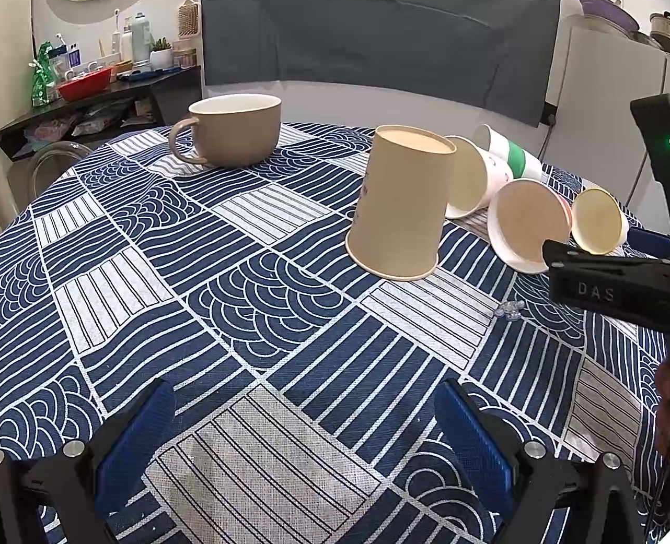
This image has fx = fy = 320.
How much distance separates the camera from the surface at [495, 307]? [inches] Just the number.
8.0
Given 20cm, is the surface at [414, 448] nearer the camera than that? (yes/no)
Yes
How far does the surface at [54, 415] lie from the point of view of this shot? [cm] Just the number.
10.4
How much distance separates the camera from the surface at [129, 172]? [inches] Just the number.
12.3
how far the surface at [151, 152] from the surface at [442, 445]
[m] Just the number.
0.441
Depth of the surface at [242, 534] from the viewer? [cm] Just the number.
8.9
